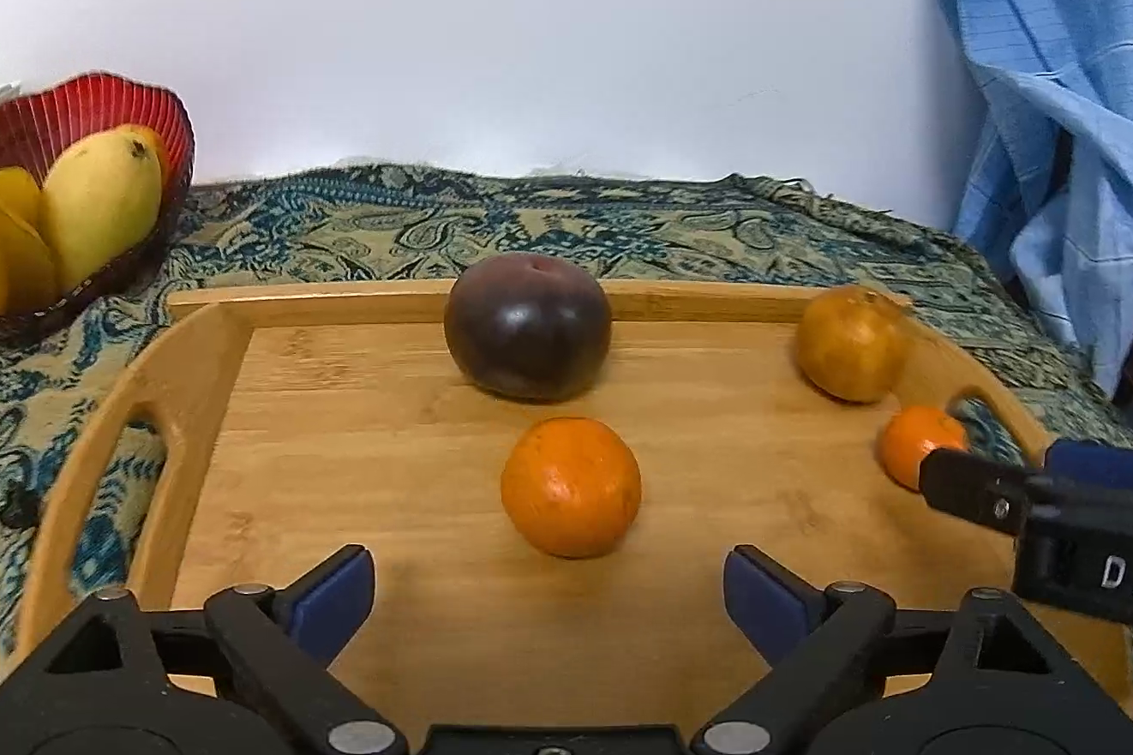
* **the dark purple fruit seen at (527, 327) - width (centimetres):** 6.3
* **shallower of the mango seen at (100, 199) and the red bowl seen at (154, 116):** mango
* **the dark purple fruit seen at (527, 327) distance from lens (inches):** 9.0
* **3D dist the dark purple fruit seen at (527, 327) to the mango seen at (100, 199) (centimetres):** 25.2
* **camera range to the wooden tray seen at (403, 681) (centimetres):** 16.1
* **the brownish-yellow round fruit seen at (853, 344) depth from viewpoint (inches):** 9.6
